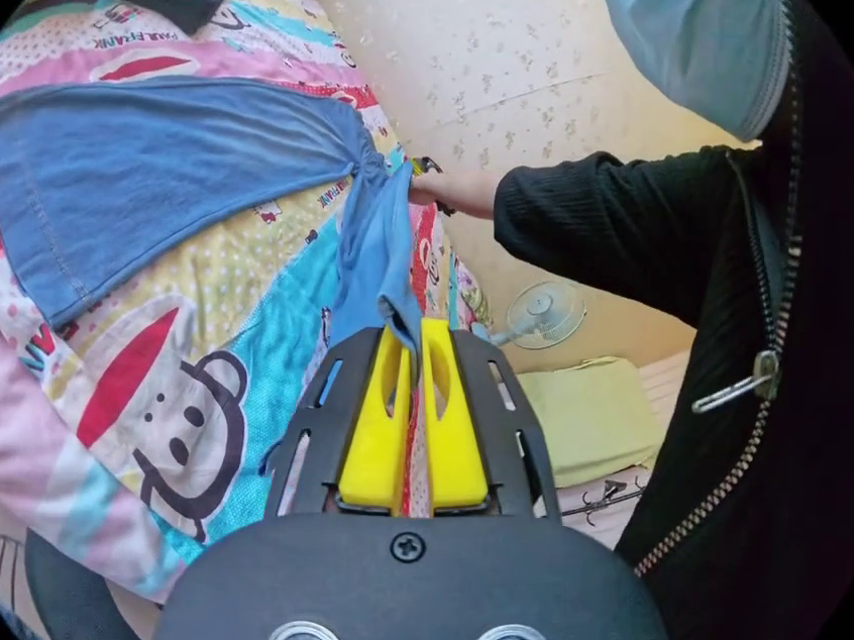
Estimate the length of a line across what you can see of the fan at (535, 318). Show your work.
True span ≈ 32.4 cm
Opposite edges: (525, 290), (547, 347)
Span in pixels = √((547 - 525)² + (347 - 290)²) = 61 px
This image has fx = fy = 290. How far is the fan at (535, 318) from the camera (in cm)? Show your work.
Distance from the camera = focal length · true span / span in pixels = 290 · 32.4 / 61 = 154.0 cm
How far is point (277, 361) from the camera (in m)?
0.336
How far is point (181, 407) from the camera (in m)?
0.211
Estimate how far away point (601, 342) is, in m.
2.106
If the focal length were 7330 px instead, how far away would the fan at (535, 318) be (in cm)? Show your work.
Distance from the camera = focal length · true span / span in pixels = 7330 · 32.4 / 61 = 3893.3 cm
